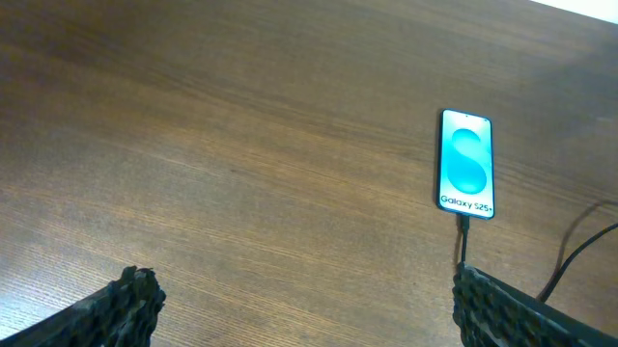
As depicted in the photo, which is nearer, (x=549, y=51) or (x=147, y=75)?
(x=147, y=75)

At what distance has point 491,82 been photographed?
0.501 metres

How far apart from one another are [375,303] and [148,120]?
14.33 inches

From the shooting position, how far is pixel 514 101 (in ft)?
1.608

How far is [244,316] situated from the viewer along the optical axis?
33.4 centimetres

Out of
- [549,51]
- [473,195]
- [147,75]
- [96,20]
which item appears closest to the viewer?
[473,195]

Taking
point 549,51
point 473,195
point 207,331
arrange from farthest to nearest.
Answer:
point 549,51 → point 473,195 → point 207,331

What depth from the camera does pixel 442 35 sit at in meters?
0.531

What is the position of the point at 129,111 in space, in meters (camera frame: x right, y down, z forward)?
(-0.238, -0.083, 0.412)

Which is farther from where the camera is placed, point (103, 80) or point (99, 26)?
point (99, 26)

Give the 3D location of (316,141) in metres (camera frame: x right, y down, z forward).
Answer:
(0.009, -0.045, 0.425)

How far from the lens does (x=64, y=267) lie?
33.3 cm

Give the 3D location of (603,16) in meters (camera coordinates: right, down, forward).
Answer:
(0.556, -0.298, 0.589)

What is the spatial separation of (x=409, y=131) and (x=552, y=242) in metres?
0.234

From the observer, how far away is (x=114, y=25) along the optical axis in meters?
0.465

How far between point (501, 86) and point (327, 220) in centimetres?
36.7

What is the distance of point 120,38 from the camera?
457mm

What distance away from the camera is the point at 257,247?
0.363m

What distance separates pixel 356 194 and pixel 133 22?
0.421 meters

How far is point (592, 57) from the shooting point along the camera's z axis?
21.63 inches

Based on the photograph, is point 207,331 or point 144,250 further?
point 144,250

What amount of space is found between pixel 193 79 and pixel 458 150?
1.260 ft

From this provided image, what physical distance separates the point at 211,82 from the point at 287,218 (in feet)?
0.736
